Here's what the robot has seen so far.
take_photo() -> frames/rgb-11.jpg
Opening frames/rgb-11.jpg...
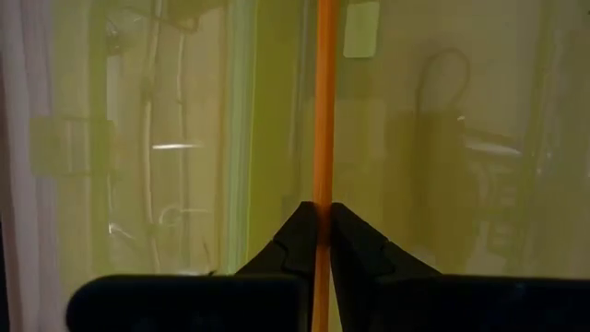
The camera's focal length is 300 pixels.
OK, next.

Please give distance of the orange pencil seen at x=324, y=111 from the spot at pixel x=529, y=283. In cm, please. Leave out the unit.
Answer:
8.6
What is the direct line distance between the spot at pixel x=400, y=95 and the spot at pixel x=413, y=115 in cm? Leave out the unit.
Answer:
1.1
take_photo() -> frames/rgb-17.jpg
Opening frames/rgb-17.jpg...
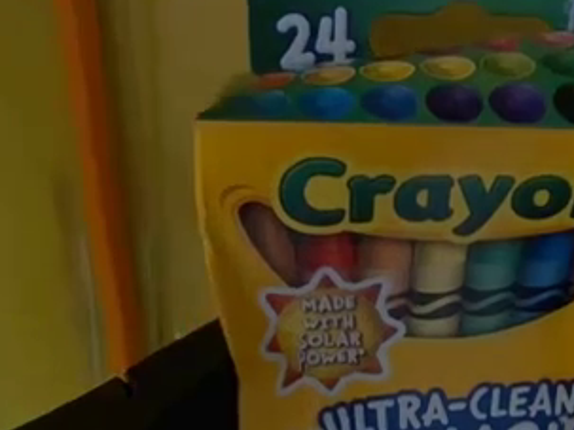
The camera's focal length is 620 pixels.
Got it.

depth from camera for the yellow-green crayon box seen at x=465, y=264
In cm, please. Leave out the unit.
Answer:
7.7
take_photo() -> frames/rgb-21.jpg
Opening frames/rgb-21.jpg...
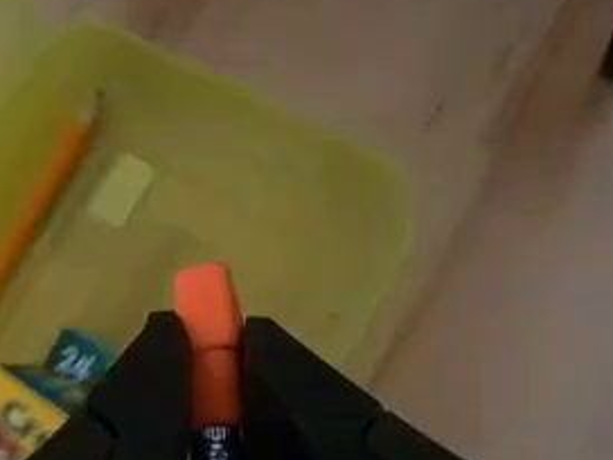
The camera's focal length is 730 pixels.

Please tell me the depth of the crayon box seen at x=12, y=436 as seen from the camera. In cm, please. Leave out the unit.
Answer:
20.3
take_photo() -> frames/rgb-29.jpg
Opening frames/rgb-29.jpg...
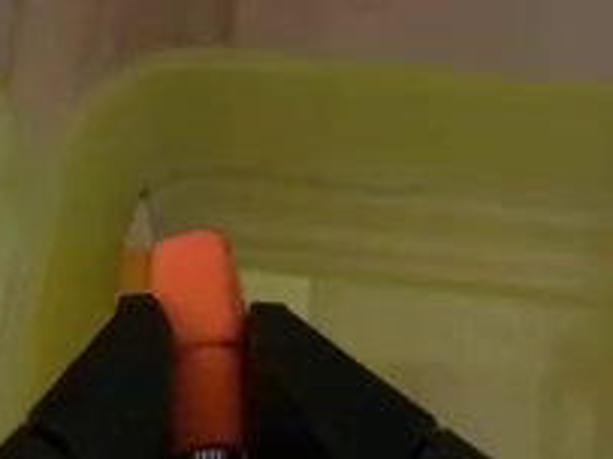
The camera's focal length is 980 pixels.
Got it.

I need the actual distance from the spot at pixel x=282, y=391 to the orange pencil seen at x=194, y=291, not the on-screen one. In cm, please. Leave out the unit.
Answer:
2.1
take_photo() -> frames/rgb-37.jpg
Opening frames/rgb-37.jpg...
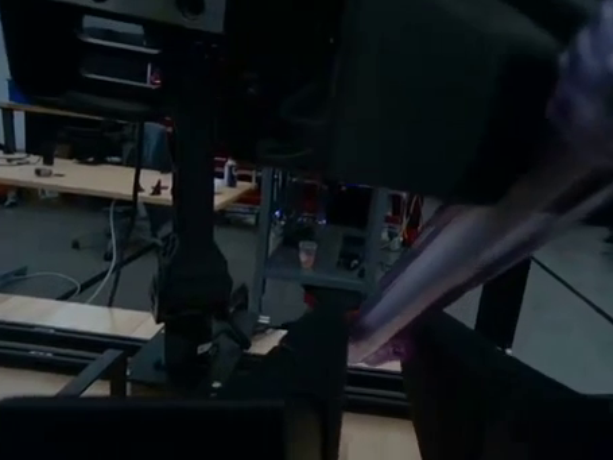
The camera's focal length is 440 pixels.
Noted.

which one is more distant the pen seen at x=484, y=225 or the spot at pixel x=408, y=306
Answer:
spot at pixel x=408, y=306
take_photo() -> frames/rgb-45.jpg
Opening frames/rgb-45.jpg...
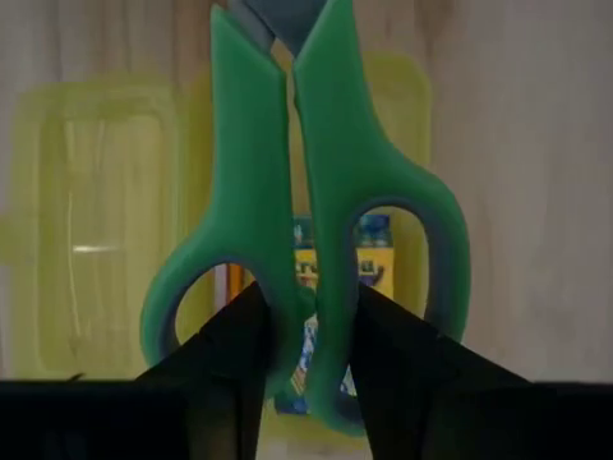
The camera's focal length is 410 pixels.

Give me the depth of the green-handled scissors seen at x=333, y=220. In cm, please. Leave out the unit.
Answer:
8.7
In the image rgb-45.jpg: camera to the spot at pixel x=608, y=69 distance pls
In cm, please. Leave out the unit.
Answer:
24.3
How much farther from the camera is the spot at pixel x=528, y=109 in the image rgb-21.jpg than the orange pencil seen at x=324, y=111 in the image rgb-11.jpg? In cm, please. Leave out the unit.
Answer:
12.9
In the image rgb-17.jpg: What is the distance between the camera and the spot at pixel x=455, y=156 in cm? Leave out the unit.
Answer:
7.1
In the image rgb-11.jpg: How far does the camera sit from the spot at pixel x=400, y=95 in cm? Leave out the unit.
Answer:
14.0
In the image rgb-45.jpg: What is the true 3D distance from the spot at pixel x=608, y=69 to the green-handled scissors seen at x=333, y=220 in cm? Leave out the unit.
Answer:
24.0
